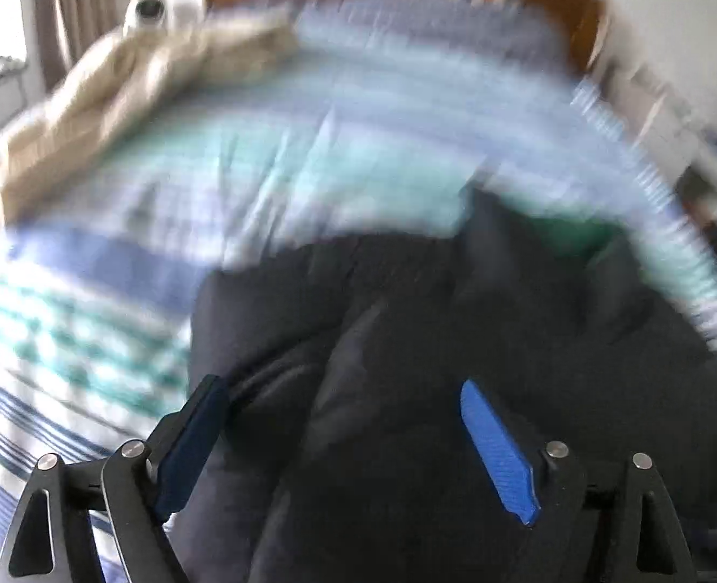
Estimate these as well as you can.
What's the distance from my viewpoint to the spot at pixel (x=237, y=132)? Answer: Approximately 0.310 m.
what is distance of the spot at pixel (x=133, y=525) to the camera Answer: Approximately 0.040 m.
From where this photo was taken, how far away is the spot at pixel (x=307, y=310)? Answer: Approximately 0.159 m.
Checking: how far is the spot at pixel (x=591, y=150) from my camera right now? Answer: Approximately 0.536 m.
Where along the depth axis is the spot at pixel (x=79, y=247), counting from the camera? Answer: Approximately 0.182 m.
